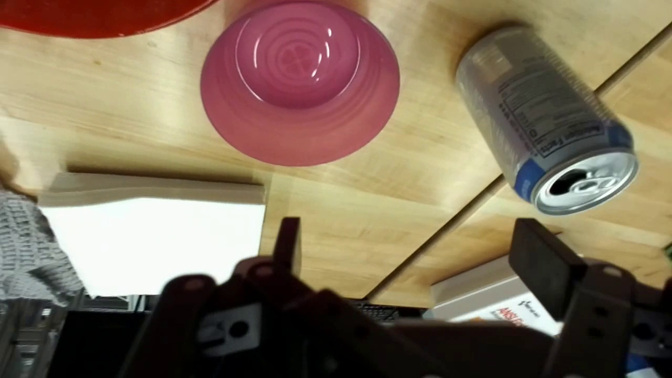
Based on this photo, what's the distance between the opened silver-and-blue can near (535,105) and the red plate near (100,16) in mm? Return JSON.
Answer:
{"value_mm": 237}
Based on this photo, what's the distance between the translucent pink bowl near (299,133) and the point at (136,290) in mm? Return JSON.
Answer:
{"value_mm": 246}
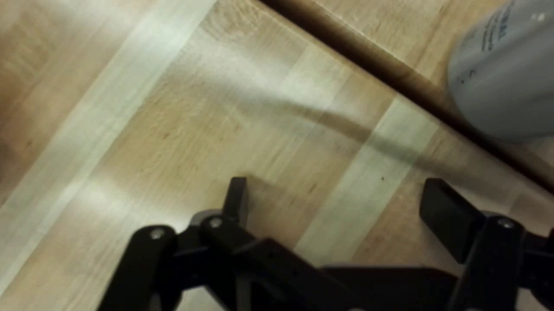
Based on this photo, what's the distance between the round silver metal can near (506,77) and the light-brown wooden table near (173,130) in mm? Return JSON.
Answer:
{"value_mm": 153}
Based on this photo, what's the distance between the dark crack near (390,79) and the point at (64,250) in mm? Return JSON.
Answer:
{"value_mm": 194}
